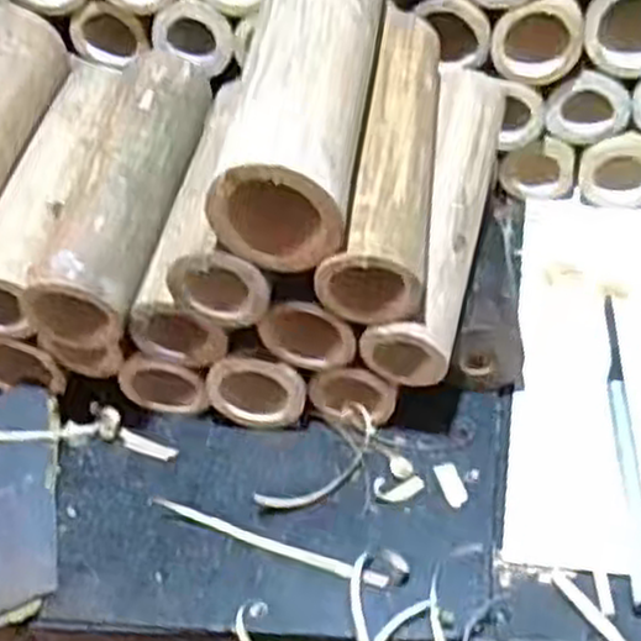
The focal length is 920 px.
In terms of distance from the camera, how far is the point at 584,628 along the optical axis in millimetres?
405

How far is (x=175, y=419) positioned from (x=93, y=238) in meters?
0.120

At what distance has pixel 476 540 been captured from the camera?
17.24 inches

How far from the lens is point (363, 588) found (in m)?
0.422

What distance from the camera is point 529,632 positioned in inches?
16.20

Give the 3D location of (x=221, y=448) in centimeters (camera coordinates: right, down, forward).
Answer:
(-5.4, 7.0, 50.0)

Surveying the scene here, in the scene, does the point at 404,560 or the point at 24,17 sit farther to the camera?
the point at 24,17

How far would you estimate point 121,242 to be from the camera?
0.459 meters

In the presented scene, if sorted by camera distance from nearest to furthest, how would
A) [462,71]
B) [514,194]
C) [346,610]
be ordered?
[346,610], [462,71], [514,194]

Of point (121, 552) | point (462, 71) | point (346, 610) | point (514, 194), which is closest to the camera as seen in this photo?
point (346, 610)

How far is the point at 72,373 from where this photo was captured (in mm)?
531

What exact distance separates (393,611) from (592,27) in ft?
1.092

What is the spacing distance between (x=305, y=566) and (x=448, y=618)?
77 millimetres

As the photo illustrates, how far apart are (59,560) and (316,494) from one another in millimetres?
134

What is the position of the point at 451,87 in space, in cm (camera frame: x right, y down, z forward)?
(7.2, -12.6, 51.9)

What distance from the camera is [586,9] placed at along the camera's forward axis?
1.712ft

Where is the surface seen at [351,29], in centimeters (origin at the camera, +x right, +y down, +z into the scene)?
(1.4, -13.1, 43.6)

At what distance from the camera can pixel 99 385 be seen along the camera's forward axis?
0.526m

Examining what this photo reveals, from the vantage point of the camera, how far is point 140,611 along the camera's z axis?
440mm

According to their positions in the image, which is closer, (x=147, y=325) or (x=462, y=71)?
(x=147, y=325)

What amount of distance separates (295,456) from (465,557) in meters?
0.107

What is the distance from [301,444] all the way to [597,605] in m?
0.172

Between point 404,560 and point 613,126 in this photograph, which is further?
point 613,126
